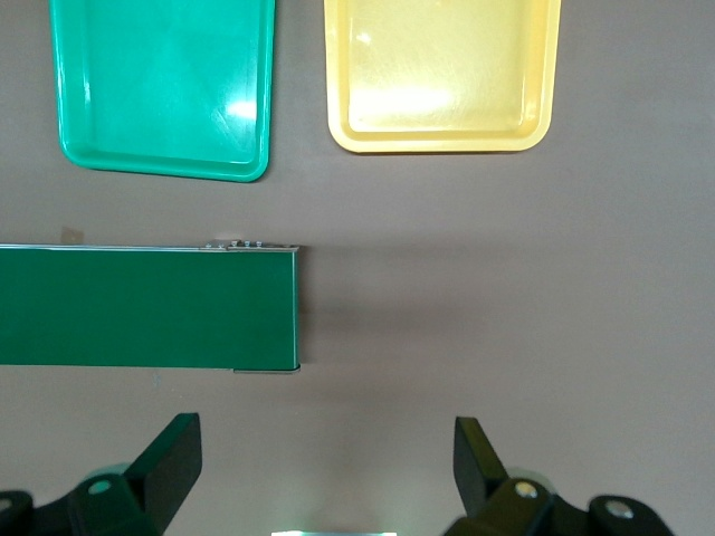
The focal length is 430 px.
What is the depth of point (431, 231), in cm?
56.7
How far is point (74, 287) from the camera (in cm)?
51.3
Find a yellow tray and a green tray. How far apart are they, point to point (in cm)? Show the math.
Yellow tray: at (430, 75), depth ≈ 52.3 cm
Green tray: at (162, 84), depth ≈ 52.6 cm
Difference in the image plane ≈ 32.8 cm
Depth difference = 52.6 − 52.3 = 0.3 cm
Straight-line distance = √(difference in the image plane² + depth difference²) = √(32.8² + 0.3²) = 32.8 cm
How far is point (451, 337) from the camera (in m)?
0.601
